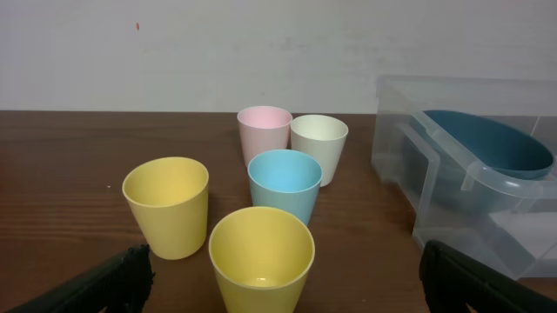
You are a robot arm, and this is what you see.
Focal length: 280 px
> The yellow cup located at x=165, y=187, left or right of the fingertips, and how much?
It comes to 0.119 m left.
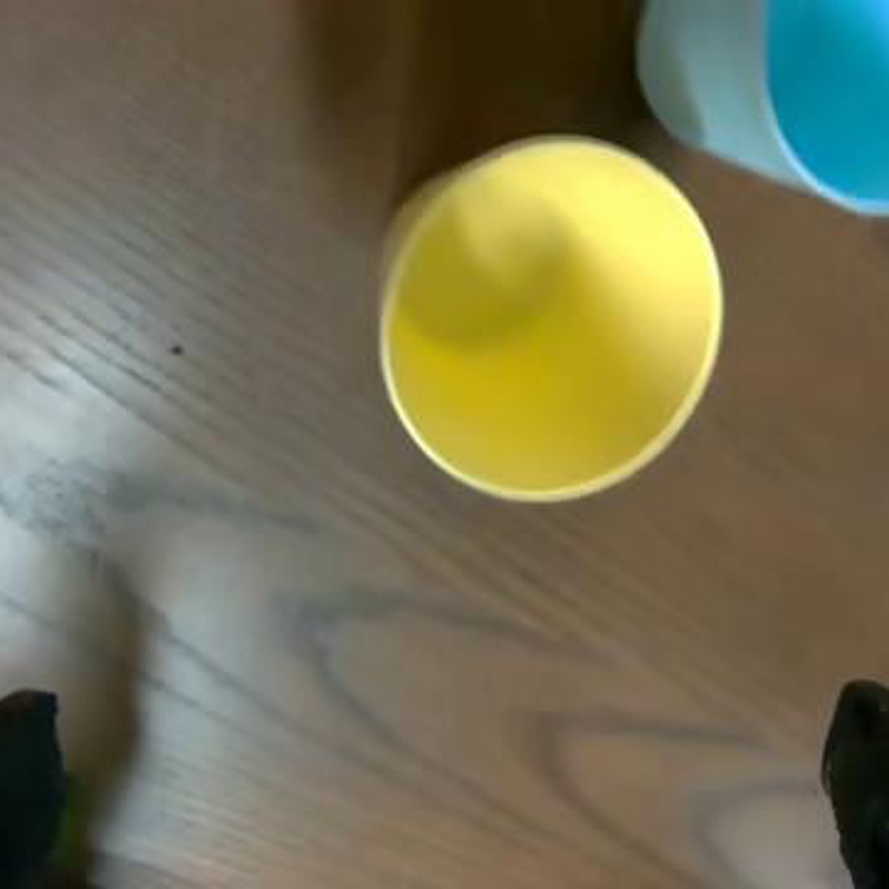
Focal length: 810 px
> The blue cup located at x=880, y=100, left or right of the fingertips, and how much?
It comes to 0.116 m right.
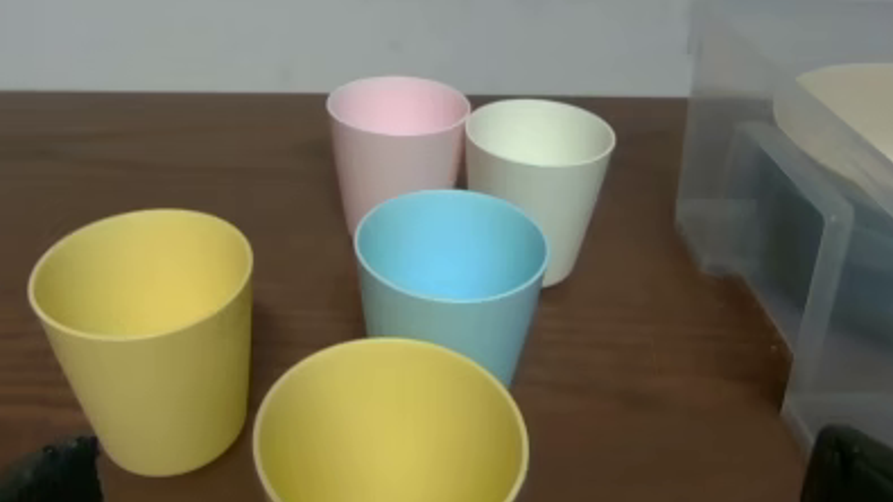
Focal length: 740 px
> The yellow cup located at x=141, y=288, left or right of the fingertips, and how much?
It comes to 0.119 m left.
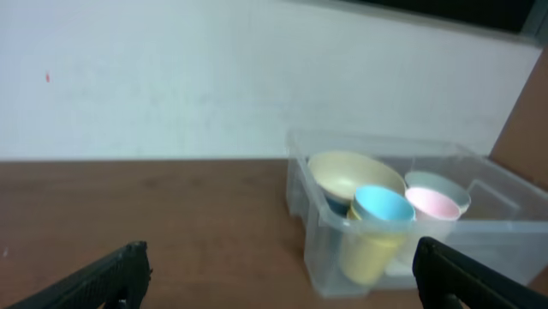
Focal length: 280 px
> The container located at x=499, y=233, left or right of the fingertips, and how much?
It comes to 0.269 m right.
